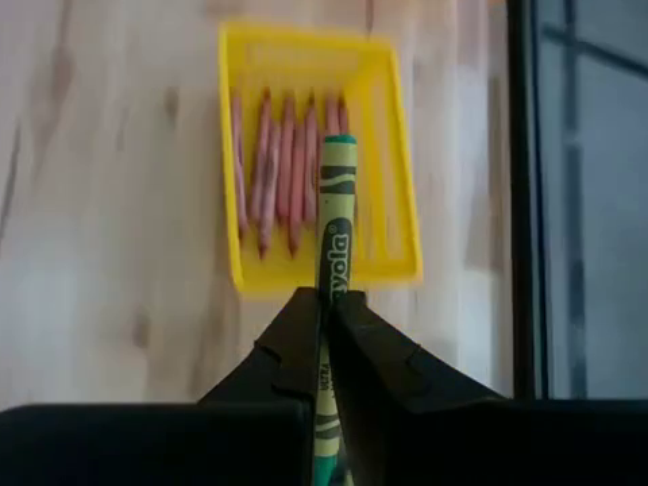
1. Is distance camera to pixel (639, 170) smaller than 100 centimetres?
No.
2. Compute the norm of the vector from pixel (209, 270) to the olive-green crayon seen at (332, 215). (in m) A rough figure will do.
About 0.19 metres.
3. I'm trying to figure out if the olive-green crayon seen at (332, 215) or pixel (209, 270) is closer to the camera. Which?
The olive-green crayon seen at (332, 215), by the look of it.
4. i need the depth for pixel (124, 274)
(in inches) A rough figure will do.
It's about 10 inches away.
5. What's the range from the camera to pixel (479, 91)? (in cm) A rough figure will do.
Maybe 38 centimetres.
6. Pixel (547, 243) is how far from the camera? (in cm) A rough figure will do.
36 centimetres, roughly.
